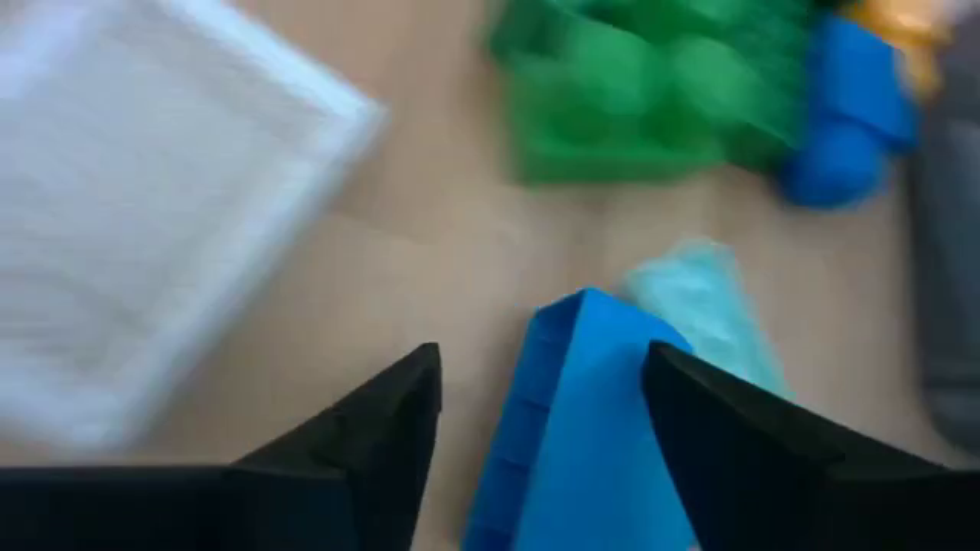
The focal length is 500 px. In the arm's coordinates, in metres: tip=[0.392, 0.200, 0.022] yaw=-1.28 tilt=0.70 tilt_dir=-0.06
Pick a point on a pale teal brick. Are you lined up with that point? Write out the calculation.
Pale teal brick: pixel (708, 314)
Going straight down, the gripper lands at: (541, 361)
Error right in the image ≈ 0.052 m
Error up in the image ≈ 0.016 m
Image right, in the arm's axes = (cos(yaw), sin(yaw)) = (cos(-1.28), sin(-1.28)) = (0.287, -0.958)
Image up, in the arm's axes = (-sin(yaw), cos(yaw)) = (0.958, 0.287)
Move = error right × image right + error up × image up = 0.052 × (0.287, -0.958) + 0.016 × (0.958, 0.287) = (0.030, -0.045) m
New position = tip + move = (0.392, 0.200) + (0.030, -0.045) = (0.422, 0.155) m
Length of the move = √(0.030² + (-0.045)²) = 0.054 m
Lined up (within 0.02 m)? 0.054 ≥ 0.02, so no
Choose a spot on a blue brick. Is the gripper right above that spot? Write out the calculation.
Blue brick: pixel (574, 421)
Going straight down, the gripper lands at: (541, 361)
Error right in the image ≈ 0.005 m
Error up in the image ≈ -0.013 m
Image right, in the arm's axes = (cos(yaw), sin(yaw)) = (cos(-1.28), sin(-1.28)) = (0.287, -0.958)
Image up, in the arm's axes = (-sin(yaw), cos(yaw)) = (0.958, 0.287)
Move = error right × image right + error up × image up = 0.005 × (0.287, -0.958) + (-0.013) × (0.958, 0.287) = (-0.011, -0.009) m
New position = tip + move = (0.392, 0.200) + (-0.011, -0.009) = (0.381, 0.191) m
Length of the move = √((-0.011)² + (-0.009)²) = 0.014 m
Lined up (within 0.02 m)? 0.014 < 0.02, so yes
